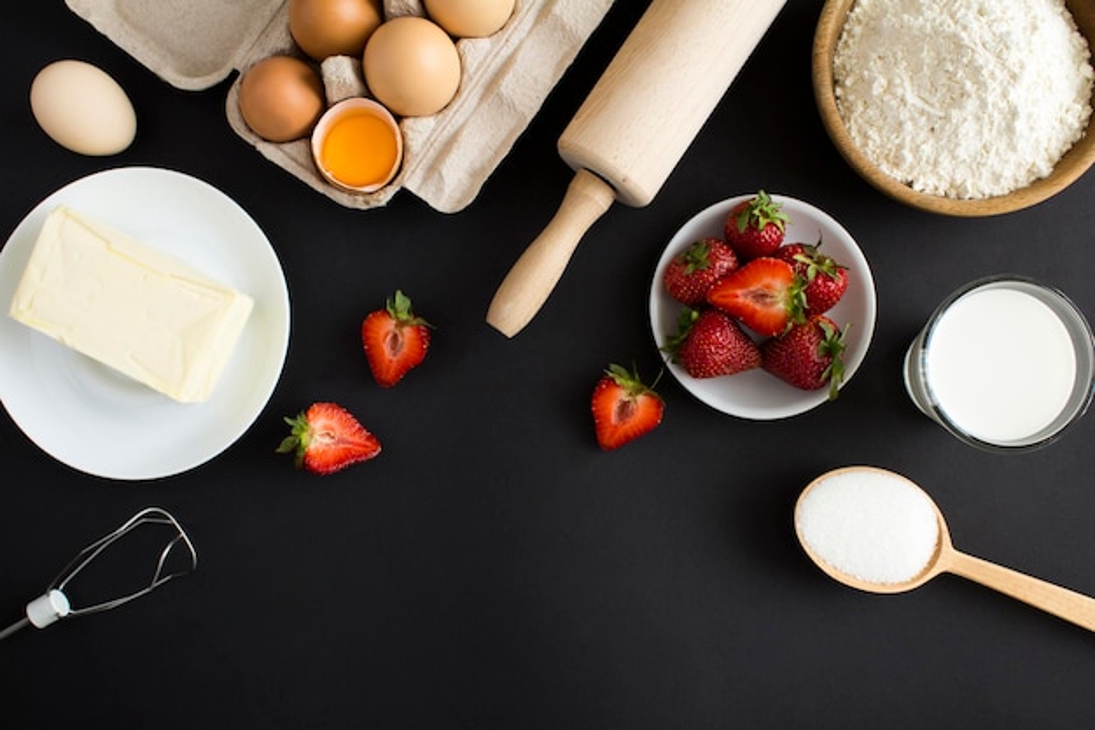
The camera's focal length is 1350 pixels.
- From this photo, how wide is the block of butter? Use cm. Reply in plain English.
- Somewhere near 5.8 centimetres.
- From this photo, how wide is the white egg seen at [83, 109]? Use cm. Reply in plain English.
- Somewhere near 4.1 centimetres.
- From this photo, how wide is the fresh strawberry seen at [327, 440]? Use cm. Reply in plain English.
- Somewhere near 3.5 centimetres.
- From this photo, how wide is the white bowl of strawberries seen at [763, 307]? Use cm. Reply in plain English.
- Somewhere near 10.7 centimetres.
